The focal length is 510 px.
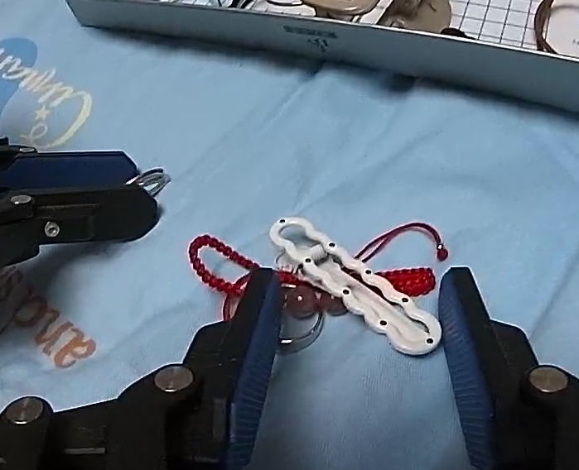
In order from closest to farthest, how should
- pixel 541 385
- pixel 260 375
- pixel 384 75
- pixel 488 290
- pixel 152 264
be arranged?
pixel 541 385
pixel 260 375
pixel 488 290
pixel 152 264
pixel 384 75

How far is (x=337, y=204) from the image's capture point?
0.523 ft

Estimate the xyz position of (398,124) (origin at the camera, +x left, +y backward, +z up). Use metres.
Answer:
(-0.040, -0.183, 0.041)

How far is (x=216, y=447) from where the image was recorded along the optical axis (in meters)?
0.073

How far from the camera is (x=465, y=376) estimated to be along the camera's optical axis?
9.2 cm

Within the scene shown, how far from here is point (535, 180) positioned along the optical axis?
5.84 inches

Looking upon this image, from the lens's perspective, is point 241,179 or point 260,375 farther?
point 241,179

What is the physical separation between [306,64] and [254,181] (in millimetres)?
69

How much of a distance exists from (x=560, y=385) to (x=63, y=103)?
9.63 inches

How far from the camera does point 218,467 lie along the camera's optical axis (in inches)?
2.82

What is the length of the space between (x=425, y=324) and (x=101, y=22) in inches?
9.79

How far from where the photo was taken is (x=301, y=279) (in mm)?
138

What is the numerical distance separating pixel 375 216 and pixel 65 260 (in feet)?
0.341

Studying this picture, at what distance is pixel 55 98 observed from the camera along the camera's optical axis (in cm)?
24.0

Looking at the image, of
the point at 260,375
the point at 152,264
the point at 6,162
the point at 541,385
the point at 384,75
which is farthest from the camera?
the point at 384,75

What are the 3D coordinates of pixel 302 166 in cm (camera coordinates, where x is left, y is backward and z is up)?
(-0.5, -17.9, 2.4)

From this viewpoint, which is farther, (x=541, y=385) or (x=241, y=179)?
(x=241, y=179)

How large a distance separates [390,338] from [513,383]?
4.0cm

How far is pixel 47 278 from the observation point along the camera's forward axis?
0.521ft

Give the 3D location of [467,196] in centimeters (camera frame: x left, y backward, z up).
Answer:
(-5.4, -14.7, 1.1)

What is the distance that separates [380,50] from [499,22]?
6.2 cm

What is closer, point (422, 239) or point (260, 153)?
point (422, 239)

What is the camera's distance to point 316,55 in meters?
0.206
